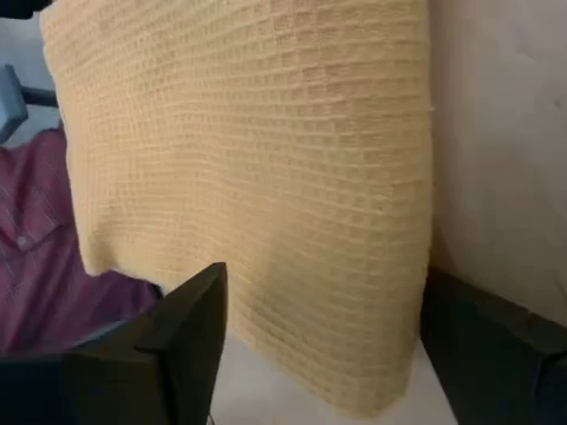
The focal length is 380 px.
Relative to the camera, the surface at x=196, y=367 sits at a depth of 3.0 in.
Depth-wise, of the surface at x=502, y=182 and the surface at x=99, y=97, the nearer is the surface at x=502, y=182.
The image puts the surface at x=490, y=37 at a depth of 2.6 in.
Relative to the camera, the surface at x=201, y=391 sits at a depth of 3.2 in.
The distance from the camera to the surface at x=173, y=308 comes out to 3.0 in.
